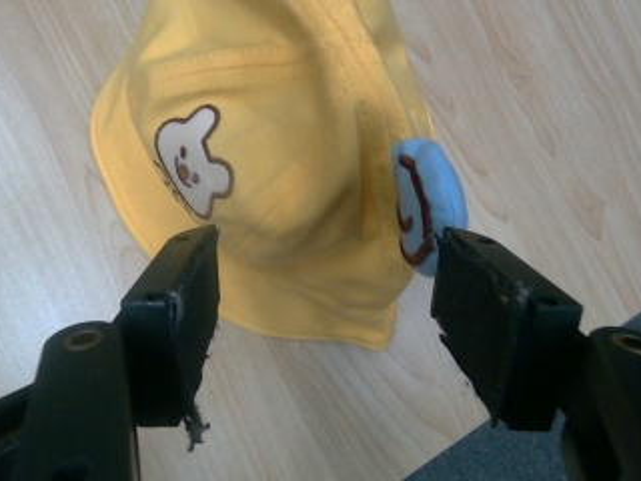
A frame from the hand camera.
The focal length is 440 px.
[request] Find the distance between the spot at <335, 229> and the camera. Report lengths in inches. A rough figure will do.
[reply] Roughly 7 in.
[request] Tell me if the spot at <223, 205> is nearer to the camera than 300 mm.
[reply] Yes.
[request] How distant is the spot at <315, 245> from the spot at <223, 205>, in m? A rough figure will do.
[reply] Roughly 0.04 m.
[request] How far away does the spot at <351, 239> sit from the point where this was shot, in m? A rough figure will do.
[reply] Roughly 0.17 m.
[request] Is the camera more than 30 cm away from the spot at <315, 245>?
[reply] No.
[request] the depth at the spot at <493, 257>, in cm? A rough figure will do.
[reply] Roughly 8 cm.
